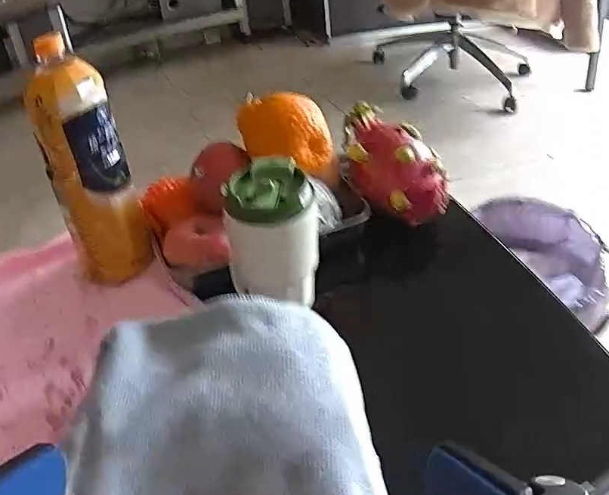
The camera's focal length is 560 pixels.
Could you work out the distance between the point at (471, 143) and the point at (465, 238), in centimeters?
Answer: About 101.4 cm
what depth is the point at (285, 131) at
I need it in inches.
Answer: About 22.7 in
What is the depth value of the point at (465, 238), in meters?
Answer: About 0.669 m
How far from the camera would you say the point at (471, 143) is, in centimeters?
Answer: About 159.3 cm
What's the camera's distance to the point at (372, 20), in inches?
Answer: About 90.2 in
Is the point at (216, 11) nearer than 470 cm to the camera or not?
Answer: Yes
